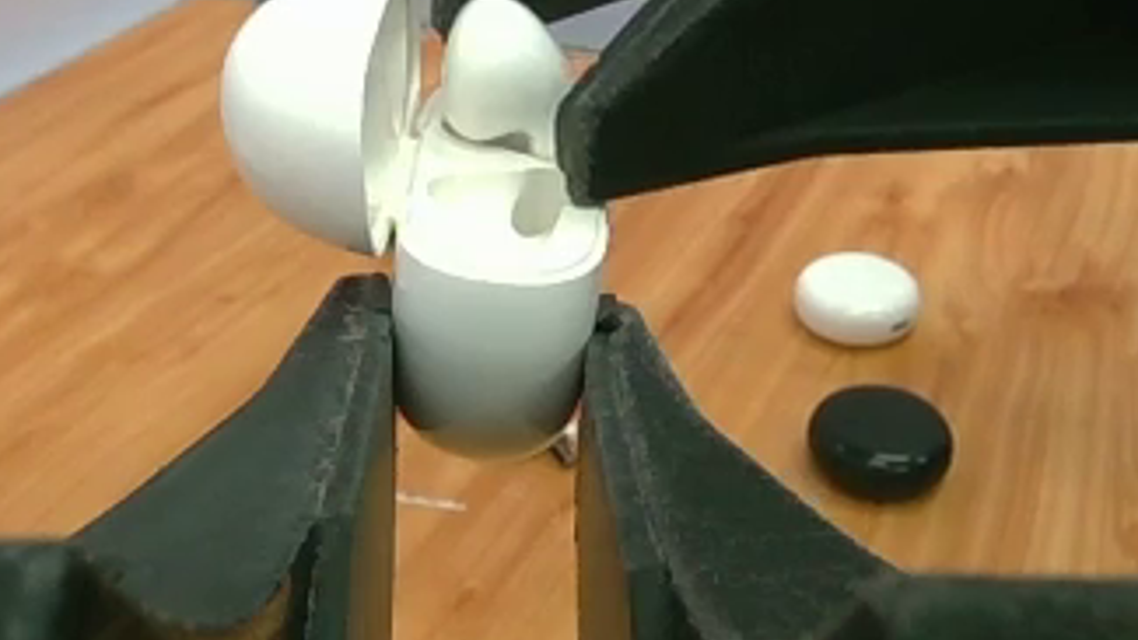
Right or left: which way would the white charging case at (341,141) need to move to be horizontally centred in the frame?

Right.

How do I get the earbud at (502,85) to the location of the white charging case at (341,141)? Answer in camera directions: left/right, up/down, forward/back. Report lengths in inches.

Left: 0.6 inches, down: 0.2 inches and back: 0.4 inches.

